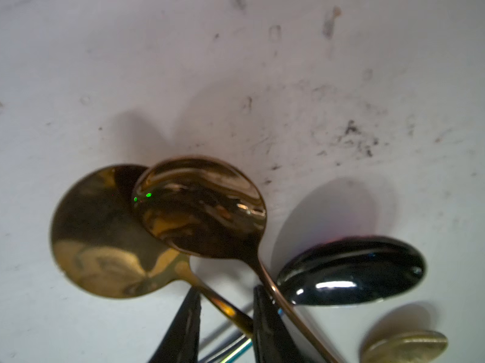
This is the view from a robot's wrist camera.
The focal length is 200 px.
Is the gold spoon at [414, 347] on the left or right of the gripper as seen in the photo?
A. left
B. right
B.
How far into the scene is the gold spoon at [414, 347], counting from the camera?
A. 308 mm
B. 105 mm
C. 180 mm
B.
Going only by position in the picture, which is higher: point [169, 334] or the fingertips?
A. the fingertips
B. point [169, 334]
A.
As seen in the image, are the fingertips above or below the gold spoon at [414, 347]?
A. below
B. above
B.
